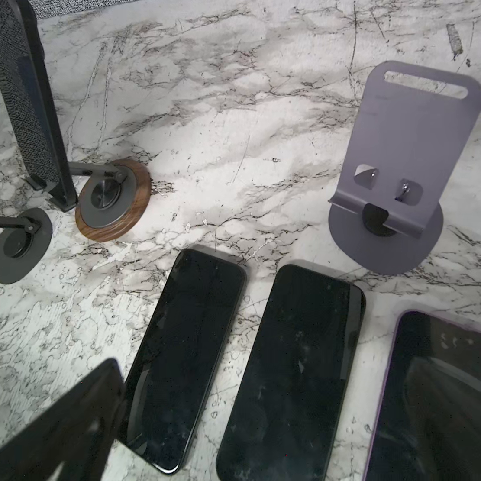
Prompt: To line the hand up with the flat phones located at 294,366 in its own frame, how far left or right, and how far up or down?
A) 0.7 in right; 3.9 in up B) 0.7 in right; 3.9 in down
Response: B) 0.7 in right; 3.9 in down

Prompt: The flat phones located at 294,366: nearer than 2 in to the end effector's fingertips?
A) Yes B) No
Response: B) No

